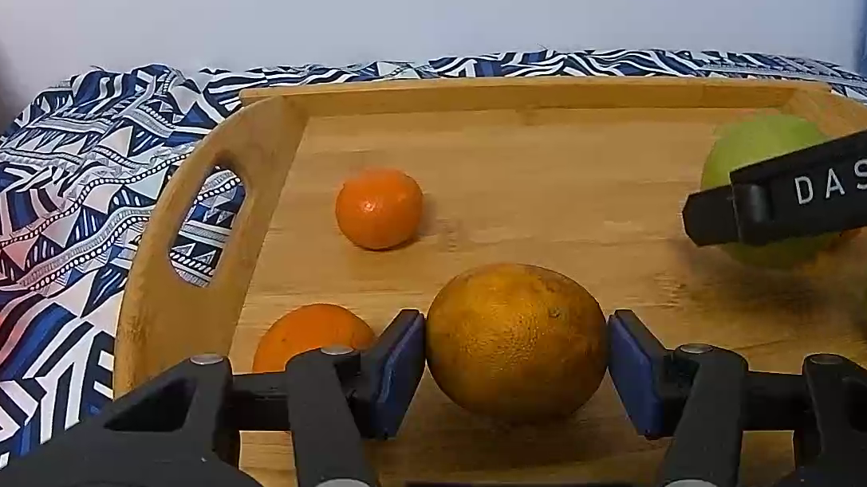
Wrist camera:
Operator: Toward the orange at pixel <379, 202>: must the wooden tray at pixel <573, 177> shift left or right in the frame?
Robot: Left.
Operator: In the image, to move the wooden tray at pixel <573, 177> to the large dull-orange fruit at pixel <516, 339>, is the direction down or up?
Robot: Down.
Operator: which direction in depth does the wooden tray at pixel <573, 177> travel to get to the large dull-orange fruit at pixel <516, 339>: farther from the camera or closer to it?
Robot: Closer.
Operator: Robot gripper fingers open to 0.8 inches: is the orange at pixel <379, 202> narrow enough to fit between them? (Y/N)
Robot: N.
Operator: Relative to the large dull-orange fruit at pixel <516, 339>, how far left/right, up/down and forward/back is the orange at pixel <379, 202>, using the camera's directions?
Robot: Left by 2.1 inches, up by 1.1 inches and forward by 3.8 inches.
